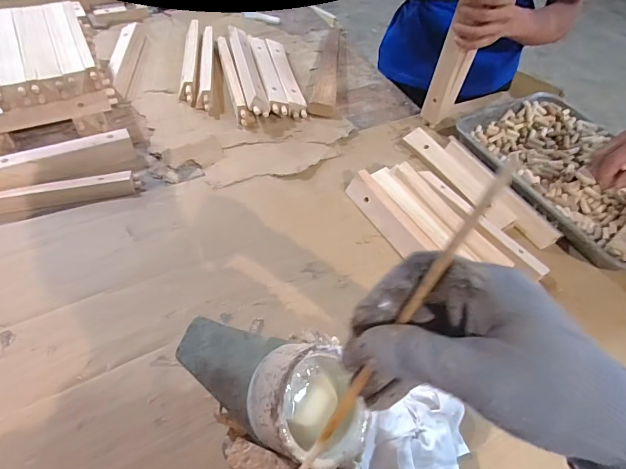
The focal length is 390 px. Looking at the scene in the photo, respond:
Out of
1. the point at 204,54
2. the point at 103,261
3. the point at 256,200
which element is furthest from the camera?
the point at 204,54

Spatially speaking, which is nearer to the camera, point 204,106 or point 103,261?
point 103,261

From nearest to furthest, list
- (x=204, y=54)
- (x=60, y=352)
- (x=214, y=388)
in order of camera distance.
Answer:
(x=214, y=388), (x=60, y=352), (x=204, y=54)

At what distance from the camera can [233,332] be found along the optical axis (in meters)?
0.31

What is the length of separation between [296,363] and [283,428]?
0.141ft

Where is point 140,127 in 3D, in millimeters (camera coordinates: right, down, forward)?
(-321, -200, 724)

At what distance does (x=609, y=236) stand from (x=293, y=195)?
508 mm

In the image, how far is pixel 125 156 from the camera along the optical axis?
657 millimetres

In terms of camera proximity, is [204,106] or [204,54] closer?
[204,106]

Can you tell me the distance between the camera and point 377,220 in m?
0.64

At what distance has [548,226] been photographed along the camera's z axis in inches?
25.58

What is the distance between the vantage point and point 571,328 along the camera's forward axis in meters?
0.16

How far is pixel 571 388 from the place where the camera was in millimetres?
153

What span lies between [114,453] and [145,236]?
0.935ft

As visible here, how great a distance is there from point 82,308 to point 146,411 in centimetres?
16.1

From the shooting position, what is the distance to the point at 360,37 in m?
2.63

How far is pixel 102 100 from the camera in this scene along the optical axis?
26.23 inches

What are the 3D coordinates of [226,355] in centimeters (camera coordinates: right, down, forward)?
(-6.7, 9.3, 30.1)

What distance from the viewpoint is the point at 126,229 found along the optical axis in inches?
22.83

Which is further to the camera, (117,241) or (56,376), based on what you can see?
(117,241)

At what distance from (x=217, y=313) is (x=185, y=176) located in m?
0.27

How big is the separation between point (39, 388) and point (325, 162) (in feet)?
1.74

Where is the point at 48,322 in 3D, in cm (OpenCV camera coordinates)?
(-32.8, 10.9, 48.1)
